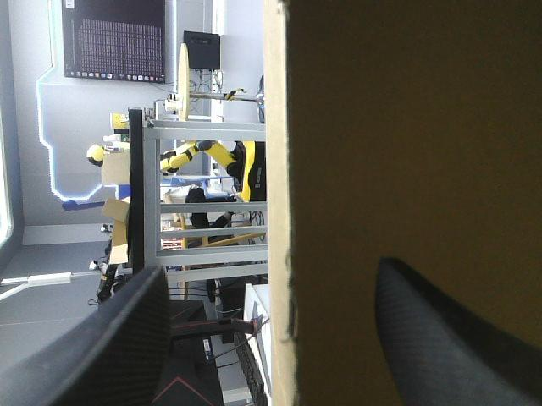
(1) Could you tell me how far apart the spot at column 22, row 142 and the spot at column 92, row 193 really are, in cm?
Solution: Straight line: 98.3 cm.
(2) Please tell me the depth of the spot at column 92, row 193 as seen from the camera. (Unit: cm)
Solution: It's about 534.3 cm away.
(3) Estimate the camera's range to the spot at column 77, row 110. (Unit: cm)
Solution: Approximately 513.0 cm.
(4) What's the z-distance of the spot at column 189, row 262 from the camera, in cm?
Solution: Estimated at 191.8 cm.
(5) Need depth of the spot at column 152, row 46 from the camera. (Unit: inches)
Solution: It's about 205.0 in away.
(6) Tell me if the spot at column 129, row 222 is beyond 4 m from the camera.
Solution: No
